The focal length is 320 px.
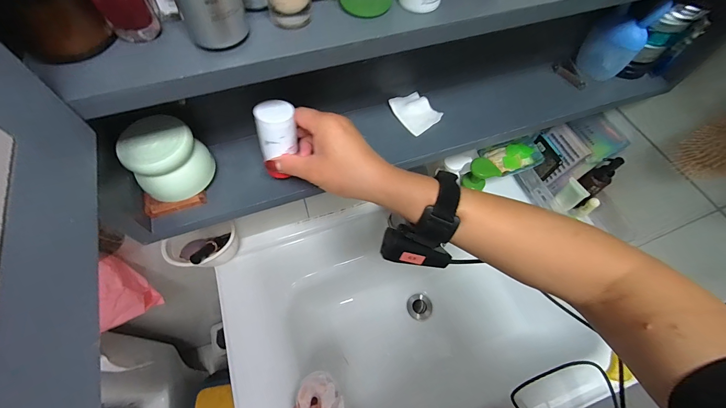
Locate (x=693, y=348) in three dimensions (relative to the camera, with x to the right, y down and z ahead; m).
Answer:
(0.220, 0.096, 0.211)

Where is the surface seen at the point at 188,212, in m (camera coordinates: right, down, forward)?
(-0.195, 0.009, 0.352)

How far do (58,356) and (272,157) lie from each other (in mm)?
222

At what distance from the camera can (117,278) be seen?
1.695ft

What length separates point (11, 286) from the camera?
0.427 ft

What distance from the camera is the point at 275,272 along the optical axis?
68.8 cm

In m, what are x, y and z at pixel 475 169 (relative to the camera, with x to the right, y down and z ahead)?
(0.215, -0.067, 0.605)

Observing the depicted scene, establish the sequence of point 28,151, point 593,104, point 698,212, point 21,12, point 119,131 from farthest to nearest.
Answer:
point 698,212 > point 593,104 > point 119,131 > point 21,12 > point 28,151

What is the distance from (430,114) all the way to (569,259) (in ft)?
0.784

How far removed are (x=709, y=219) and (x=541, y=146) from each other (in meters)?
0.291

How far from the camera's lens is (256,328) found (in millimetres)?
636

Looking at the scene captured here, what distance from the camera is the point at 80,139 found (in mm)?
209

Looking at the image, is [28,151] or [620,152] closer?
[28,151]

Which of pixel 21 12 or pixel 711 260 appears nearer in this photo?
pixel 21 12

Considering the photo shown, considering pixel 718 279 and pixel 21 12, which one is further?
pixel 718 279

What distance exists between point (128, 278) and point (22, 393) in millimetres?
532

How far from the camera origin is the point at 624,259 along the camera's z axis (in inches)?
10.43

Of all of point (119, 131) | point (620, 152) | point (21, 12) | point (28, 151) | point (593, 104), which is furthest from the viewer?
point (620, 152)

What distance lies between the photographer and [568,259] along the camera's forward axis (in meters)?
0.273

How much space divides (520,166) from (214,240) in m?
0.630

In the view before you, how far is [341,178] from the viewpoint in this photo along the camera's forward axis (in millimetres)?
297

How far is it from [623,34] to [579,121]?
0.269m

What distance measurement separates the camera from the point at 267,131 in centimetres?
30.0
